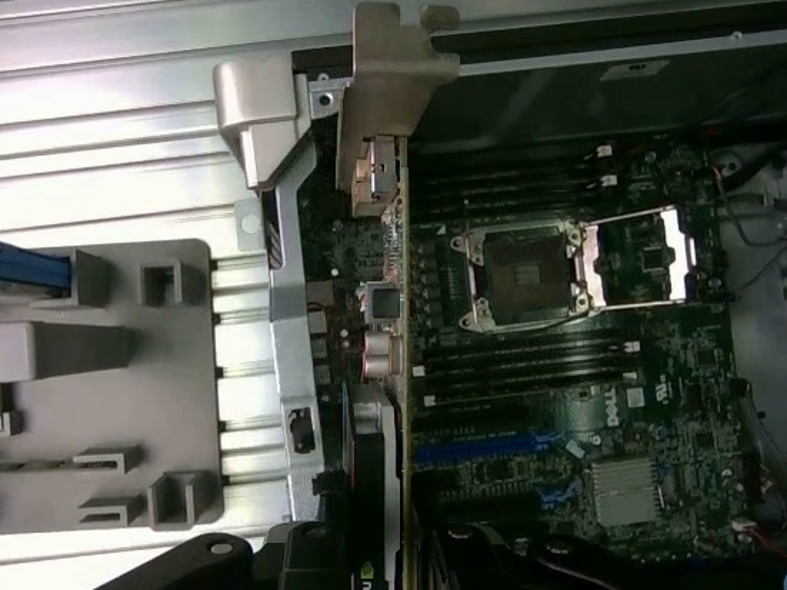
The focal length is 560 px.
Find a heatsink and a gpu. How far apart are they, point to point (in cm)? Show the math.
Heatsink: pixel (622, 487), depth ≈ 38.8 cm
Gpu: pixel (374, 445), depth ≈ 14.1 cm
Gap across the image ≈ 20.2 cm
Depth gap = 38.8 - 14.1 = 24.7 cm
Distance = sqrt(gap across the image^2 + depth gap^2) = sqrt(20.2^2 + 24.7^2) = 31.9 cm
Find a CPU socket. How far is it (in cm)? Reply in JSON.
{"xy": [520, 275], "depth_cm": 39.5}
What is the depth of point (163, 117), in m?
0.418
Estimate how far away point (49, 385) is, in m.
0.409
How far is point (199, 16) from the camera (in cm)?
41.7
